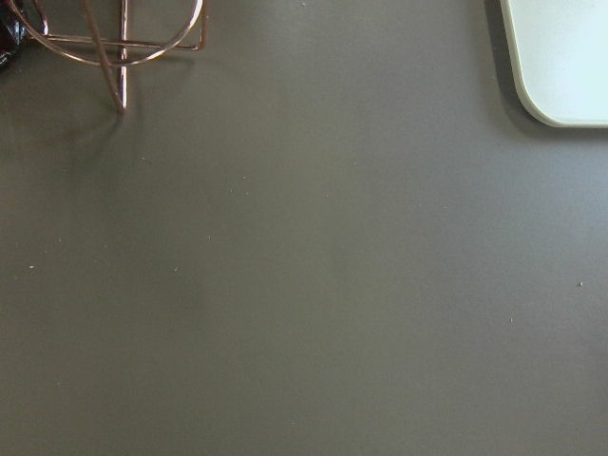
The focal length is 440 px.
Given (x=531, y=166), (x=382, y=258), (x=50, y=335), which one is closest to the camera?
(x=50, y=335)

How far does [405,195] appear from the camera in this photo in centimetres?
30.1

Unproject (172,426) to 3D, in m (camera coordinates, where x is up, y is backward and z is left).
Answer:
(-0.106, -0.240, 0.072)

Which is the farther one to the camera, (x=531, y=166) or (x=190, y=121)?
(x=531, y=166)

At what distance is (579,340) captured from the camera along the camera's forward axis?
0.32m

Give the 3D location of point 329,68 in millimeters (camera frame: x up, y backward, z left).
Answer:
(111, -302, -17)

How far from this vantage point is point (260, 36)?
0.29 m

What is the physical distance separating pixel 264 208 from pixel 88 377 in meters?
0.13

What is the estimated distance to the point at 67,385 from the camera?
23.1cm

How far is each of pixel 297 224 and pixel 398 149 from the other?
9.1 cm

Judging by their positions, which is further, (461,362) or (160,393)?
(461,362)

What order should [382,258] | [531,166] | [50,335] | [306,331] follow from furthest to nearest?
[531,166]
[382,258]
[306,331]
[50,335]

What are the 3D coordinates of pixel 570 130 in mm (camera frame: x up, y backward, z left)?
(79, -350, -211)

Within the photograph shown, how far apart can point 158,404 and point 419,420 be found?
158 millimetres

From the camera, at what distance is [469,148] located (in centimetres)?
32.1

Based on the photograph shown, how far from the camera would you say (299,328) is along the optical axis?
0.27 meters

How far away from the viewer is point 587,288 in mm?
328

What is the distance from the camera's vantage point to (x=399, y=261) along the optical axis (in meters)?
0.29

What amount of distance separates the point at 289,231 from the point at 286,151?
0.05m

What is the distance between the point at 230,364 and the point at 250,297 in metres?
0.04

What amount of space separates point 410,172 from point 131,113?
0.18 metres

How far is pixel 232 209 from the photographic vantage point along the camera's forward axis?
26.8 centimetres

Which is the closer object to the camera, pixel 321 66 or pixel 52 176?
pixel 52 176
